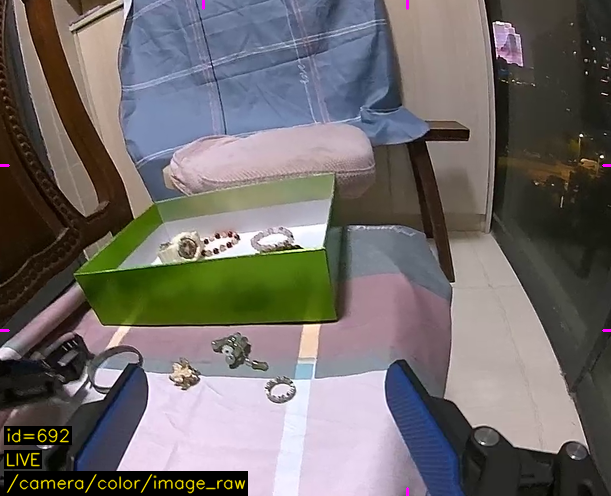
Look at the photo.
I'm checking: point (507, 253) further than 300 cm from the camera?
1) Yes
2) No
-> 2
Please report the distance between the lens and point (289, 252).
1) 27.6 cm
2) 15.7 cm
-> 1
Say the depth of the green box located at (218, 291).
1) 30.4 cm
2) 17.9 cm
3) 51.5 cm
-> 1
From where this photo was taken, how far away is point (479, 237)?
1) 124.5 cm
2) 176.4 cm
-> 1
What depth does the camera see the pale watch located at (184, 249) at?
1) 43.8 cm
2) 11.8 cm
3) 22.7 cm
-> 1
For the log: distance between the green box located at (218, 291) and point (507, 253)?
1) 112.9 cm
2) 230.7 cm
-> 1
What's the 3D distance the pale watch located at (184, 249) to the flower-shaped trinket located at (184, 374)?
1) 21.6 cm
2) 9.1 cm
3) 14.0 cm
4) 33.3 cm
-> 1
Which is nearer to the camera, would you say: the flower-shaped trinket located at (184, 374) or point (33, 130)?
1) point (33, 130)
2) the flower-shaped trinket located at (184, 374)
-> 2
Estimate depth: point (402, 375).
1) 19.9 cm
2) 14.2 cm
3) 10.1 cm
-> 3
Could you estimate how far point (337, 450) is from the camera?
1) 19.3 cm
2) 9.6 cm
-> 1
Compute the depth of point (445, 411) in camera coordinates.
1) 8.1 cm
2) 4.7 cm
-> 1
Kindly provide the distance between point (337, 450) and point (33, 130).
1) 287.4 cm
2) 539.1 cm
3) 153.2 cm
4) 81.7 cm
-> 3
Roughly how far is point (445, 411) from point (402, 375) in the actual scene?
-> 2.1 cm
